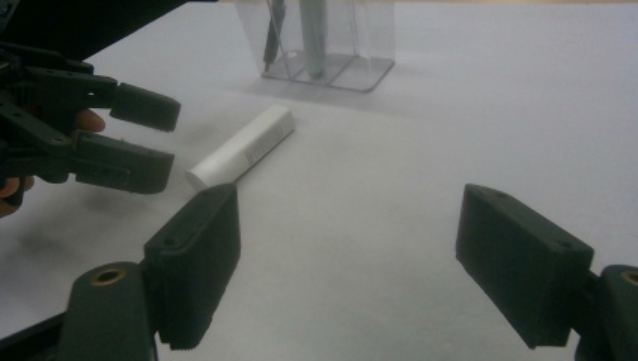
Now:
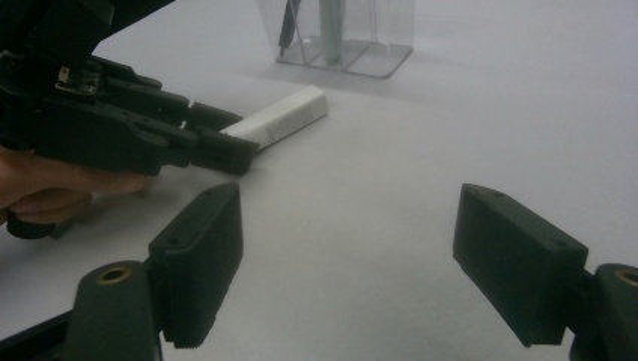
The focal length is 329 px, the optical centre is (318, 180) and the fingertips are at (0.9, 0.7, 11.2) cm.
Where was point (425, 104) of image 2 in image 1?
[407, 117]
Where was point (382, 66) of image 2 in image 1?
[365, 80]
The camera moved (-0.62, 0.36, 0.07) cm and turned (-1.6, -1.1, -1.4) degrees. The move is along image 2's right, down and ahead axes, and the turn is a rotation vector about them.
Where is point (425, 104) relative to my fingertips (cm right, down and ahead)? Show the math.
Match in image 1: (407, 117)
Lens distortion: small
With the camera's turn undone = (407, 117) rotated by (1.6, 1.1, 1.4) degrees = (416, 109)
Shift in x = 416 − 425 = -9 px, too small to triangulate
Depth by eye ≈ 24.2 cm
Right of the camera = (x − centre x) × depth / focal length = (425 − 318) × 24.2 / 329 = 7.9 cm
Down from the camera = (y − centre y) × depth / focal length = (104 − 180) × 24.2 / 329 = -5.6 cm
Offset = (right, down, depth) − fingertips = (7.9, -5.6, 24.2) − (0.9, 0.7, 11.2) = (7.0, -6.3, 13.0) cm
Between the fingers? no
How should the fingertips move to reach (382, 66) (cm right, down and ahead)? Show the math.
Match in image 1: (365, 80)
Lens distortion: small
With the camera's turn undone = (365, 80) rotated by (1.6, 1.1, 1.4) degrees = (374, 71)
Shift in x = 374 − 382 = -8 px, too small to triangulate
Depth by eye ≈ 26.8 cm
Right of the camera = (x − centre x) × depth / focal length = (382 − 318) × 26.8 / 329 = 5.2 cm
Down from the camera = (y − centre y) × depth / focal length = (66 − 180) × 26.8 / 329 = -9.3 cm
Offset = (right, down, depth) − fingertips = (5.2, -9.3, 26.8) − (0.9, 0.7, 11.2) = (4.3, -10.0, 15.6) cm
Between the fingers? no
